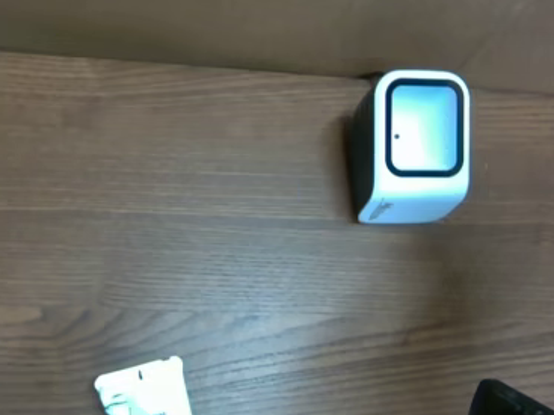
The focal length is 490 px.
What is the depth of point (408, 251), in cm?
47.2
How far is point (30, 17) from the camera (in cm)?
46.8
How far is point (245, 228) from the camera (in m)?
0.46
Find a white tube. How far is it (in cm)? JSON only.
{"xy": [142, 391], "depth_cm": 38.2}
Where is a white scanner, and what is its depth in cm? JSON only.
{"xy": [409, 121], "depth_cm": 42.1}
